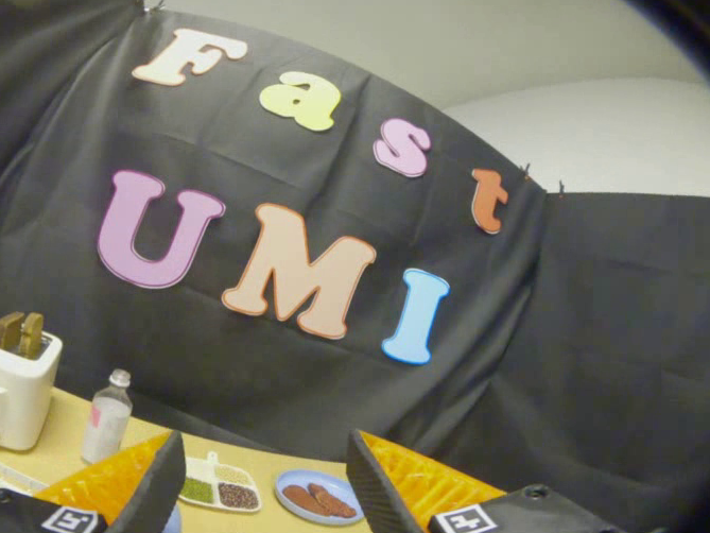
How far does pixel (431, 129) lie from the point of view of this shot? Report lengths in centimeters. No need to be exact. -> approx. 123 centimeters
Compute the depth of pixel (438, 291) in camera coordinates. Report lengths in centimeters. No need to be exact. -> approx. 110 centimeters
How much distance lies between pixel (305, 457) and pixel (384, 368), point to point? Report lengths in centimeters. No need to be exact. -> approx. 37 centimeters
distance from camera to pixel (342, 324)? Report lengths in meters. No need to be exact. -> approx. 0.96 meters
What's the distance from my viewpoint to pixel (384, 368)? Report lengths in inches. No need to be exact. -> approx. 39 inches
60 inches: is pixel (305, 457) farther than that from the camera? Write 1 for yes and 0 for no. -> 0
